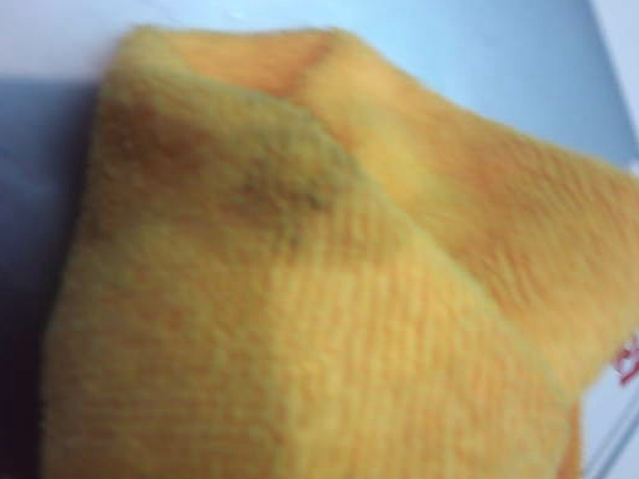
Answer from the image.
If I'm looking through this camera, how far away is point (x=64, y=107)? 99 mm
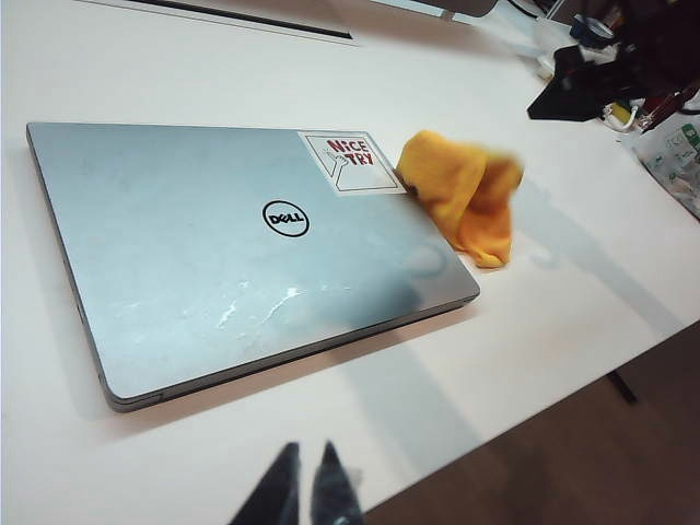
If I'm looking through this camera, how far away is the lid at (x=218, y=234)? 371 mm
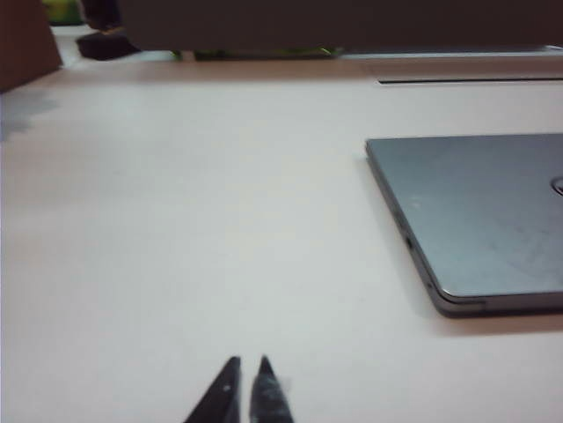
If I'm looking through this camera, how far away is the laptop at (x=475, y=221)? 315 mm
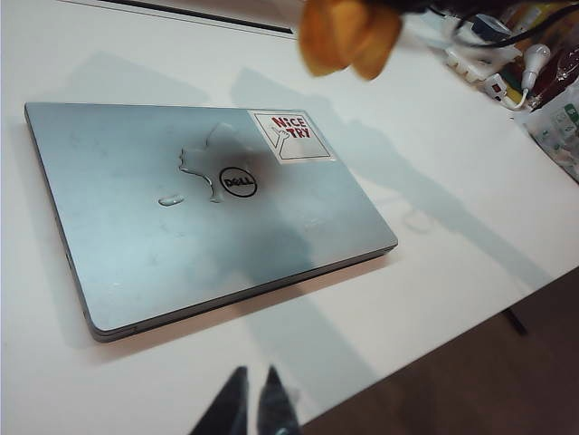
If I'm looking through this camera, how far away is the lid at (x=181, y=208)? 363 mm
